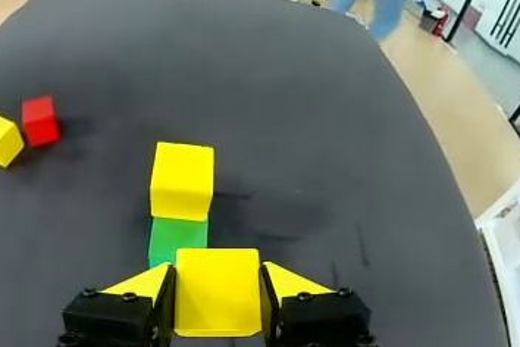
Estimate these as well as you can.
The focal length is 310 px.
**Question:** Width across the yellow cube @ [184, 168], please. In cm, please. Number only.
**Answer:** 3.0

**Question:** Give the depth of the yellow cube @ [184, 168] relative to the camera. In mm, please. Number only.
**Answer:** 154

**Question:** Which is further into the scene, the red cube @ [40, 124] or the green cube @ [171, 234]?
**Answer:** red cube

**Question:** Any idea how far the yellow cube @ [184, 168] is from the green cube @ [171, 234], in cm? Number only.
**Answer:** 3.7

